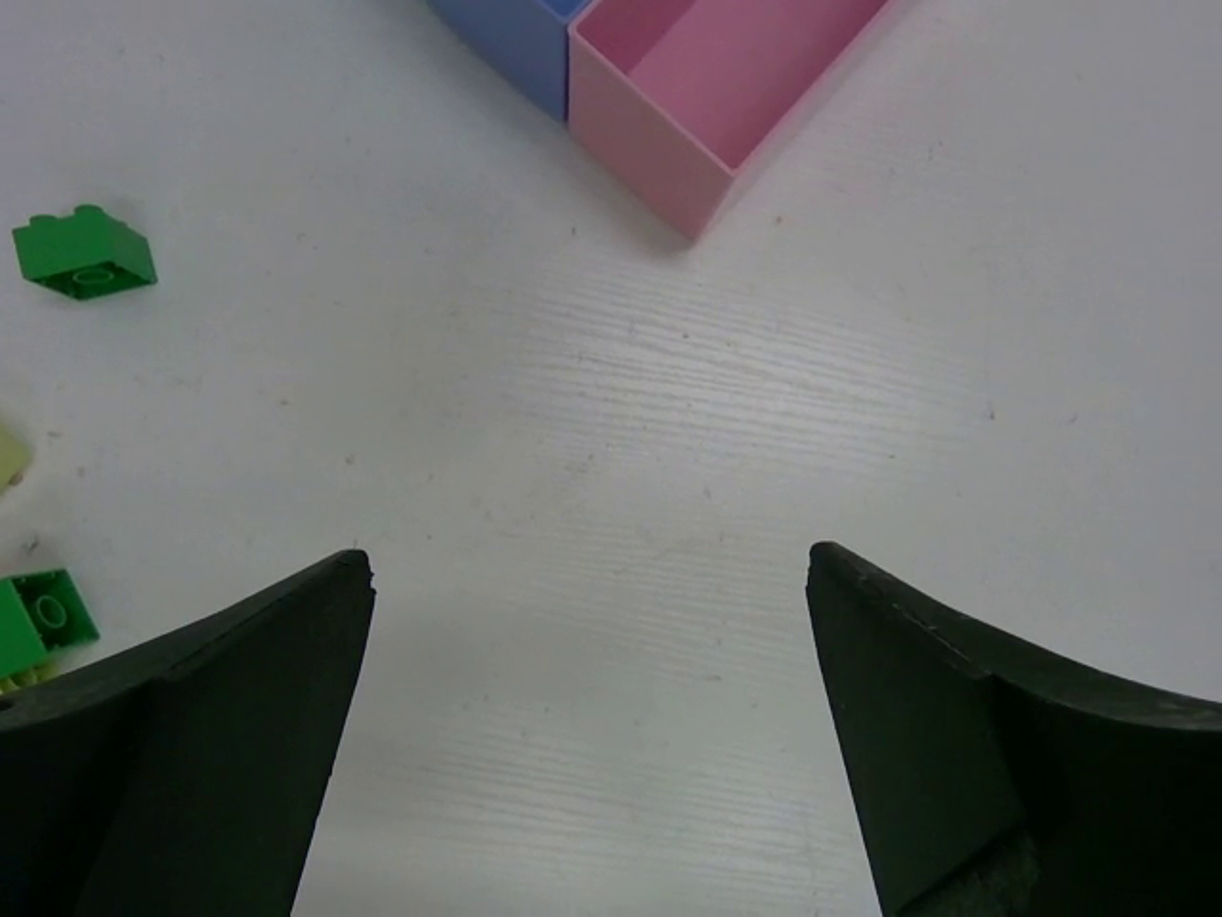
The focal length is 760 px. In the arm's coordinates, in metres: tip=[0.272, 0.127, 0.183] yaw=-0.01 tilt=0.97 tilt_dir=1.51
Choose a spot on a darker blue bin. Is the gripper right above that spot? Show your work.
Darker blue bin: pixel (520, 37)
Where the gripper would land: (576, 550)
Gap right in the image: about -0.020 m
Gap up in the image: about 0.186 m
Image right, in the arm's axes = (cos(yaw), sin(yaw)) = (cos(-0.01), sin(-0.01)) = (1.000, -0.010)
Image up, in the arm's axes = (-sin(yaw), cos(yaw)) = (0.010, 1.000)
Move = gap right * image right + gap up * image up = -0.020 * (1.000, -0.010) + 0.186 * (0.010, 1.000) = (-0.018, 0.186) m
Target = tip + move = (0.272, 0.127) + (-0.018, 0.186) = (0.254, 0.313) m
Distance to move = sqrt((-0.018)^2 + 0.186^2) = 0.187 m
Lined up (within 0.02 m)? 0.187 >= 0.02, so no
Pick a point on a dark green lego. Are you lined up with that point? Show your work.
Dark green lego: pixel (86, 256)
Where the gripper would land: (576, 550)
Gap right in the image: about -0.176 m
Gap up in the image: about 0.107 m
Image right, in the arm's axes = (cos(yaw), sin(yaw)) = (cos(-0.01), sin(-0.01)) = (1.000, -0.010)
Image up, in the arm's axes = (-sin(yaw), cos(yaw)) = (0.010, 1.000)
Move = gap right * image right + gap up * image up = -0.176 * (1.000, -0.010) + 0.107 * (0.010, 1.000) = (-0.175, 0.109) m
Target = tip + move = (0.272, 0.127) + (-0.175, 0.109) = (0.097, 0.236) m
Distance to move = sqrt((-0.175)^2 + 0.109^2) = 0.206 m
Lined up (within 0.02 m)? 0.206 >= 0.02, so no
